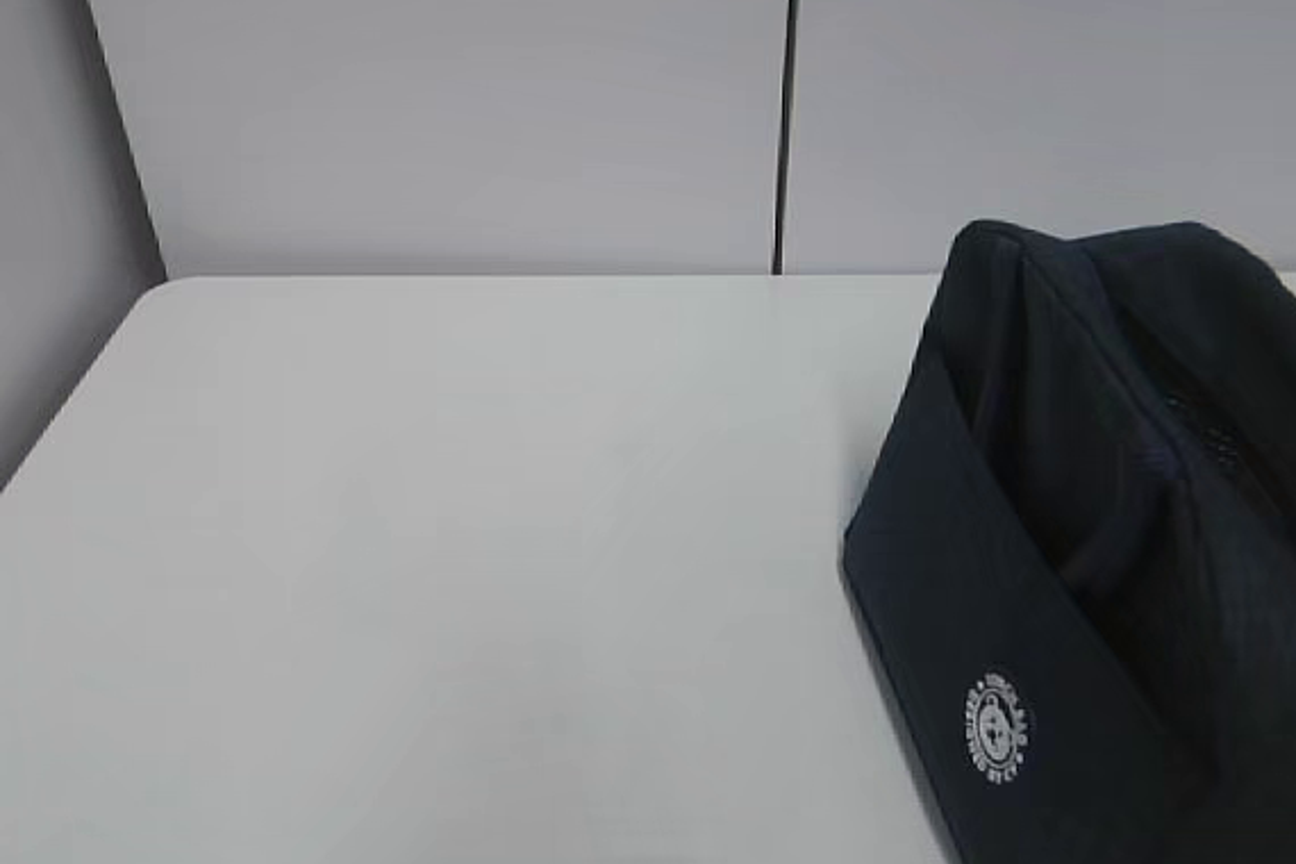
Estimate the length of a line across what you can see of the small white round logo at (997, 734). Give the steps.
True size ~ 3.7 cm
Edges: (990, 673), (1003, 779)
Size in pixels = sqrt((1003 - 990)**2 + (779 - 673)**2) = 107 px
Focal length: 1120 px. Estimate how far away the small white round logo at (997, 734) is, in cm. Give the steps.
Depth = focal length * true size / size in pixels = 1120 * 3.7 / 107 = 38.7 cm
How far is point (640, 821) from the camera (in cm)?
44.2
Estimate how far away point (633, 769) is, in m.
0.461
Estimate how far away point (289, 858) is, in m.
0.427
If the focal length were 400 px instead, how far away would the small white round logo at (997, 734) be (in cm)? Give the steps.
Depth = focal length * true size / size in pixels = 400 * 3.7 / 107 = 13.8 cm
